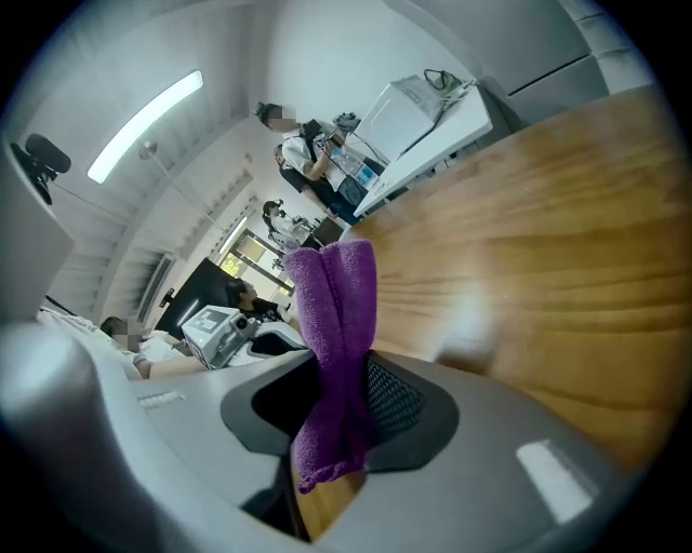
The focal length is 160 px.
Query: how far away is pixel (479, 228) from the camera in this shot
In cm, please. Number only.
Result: 16.6
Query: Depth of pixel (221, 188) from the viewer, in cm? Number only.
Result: 308.4
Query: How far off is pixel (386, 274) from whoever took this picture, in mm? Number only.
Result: 287
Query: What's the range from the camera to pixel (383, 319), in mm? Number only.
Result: 230
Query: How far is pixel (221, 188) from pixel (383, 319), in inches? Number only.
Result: 183.8
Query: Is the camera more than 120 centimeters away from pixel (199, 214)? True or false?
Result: True.
